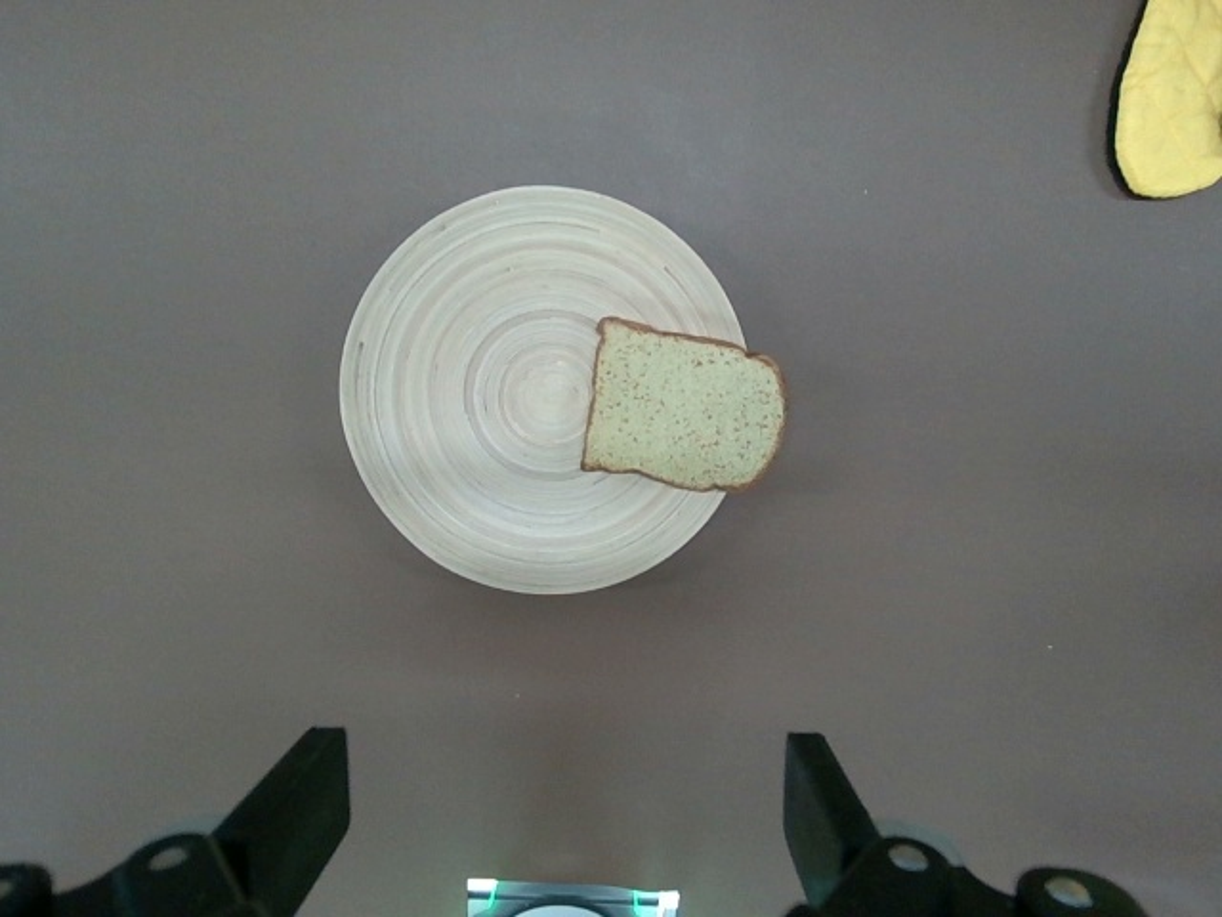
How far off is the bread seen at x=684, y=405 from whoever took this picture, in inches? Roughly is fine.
21 inches, roughly.

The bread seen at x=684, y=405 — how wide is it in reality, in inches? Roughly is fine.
About 6 inches across.

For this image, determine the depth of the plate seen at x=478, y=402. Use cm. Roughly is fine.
Close to 57 centimeters.

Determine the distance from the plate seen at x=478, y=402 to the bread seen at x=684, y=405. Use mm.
Roughly 159 millimeters in a straight line.

